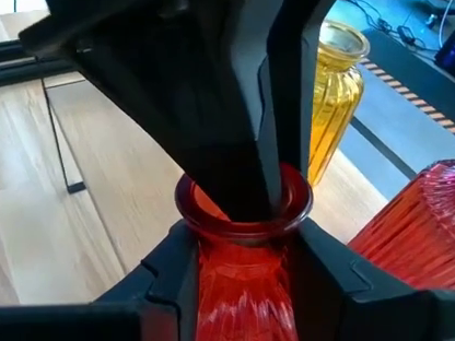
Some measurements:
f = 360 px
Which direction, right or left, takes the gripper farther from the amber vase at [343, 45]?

left

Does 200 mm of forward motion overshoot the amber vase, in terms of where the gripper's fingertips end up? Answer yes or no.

yes

